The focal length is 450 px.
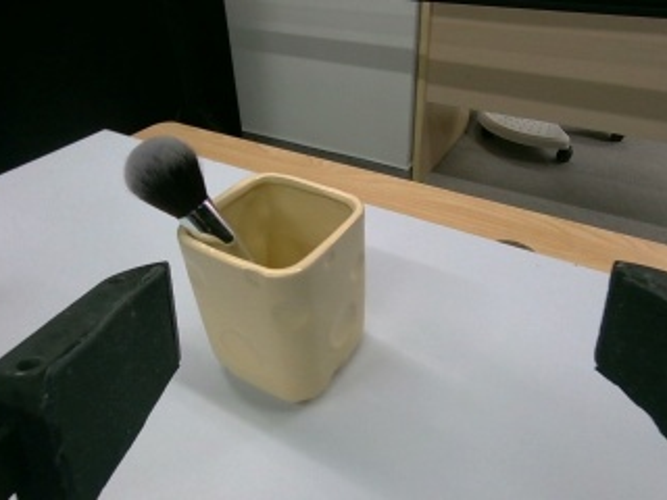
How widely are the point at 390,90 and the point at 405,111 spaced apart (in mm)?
82

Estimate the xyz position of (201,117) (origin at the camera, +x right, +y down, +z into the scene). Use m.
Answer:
(-0.472, -0.475, 1.637)

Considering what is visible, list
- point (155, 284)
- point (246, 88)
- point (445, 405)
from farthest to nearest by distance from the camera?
point (246, 88), point (445, 405), point (155, 284)

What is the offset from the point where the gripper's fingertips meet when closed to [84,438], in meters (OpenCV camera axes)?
(-0.048, 0.020, -0.047)

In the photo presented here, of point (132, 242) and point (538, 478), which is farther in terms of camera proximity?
point (132, 242)

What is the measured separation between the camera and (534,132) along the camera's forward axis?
1712 mm

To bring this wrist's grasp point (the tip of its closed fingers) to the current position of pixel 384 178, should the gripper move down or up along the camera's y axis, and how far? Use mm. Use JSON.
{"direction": "up", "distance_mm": 90}

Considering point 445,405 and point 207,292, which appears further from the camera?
point 445,405

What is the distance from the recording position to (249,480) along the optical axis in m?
0.24

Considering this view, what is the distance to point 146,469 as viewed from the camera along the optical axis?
24.8 centimetres

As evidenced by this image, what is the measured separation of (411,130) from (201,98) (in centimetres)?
74.5

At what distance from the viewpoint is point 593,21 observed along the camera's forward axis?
3.591ft

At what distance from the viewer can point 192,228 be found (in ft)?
0.76

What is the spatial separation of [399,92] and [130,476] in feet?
4.61

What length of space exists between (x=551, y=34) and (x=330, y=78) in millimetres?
700

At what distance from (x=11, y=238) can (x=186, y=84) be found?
1296mm

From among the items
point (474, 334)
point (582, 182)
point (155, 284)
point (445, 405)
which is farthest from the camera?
point (582, 182)

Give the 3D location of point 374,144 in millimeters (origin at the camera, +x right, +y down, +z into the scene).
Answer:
(148, -378, 1624)

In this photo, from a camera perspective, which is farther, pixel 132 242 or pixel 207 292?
pixel 132 242

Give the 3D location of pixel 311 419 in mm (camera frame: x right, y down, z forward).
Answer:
(-13, 100, 267)

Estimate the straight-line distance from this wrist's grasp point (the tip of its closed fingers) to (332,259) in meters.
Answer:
0.11

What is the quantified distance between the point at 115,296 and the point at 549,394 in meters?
0.27

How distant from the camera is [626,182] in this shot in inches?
63.27

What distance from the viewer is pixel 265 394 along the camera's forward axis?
0.926ft

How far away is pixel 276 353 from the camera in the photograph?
0.24 meters

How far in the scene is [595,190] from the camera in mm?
1576

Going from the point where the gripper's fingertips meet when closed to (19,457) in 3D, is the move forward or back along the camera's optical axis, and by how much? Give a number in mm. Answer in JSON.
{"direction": "back", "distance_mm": 52}
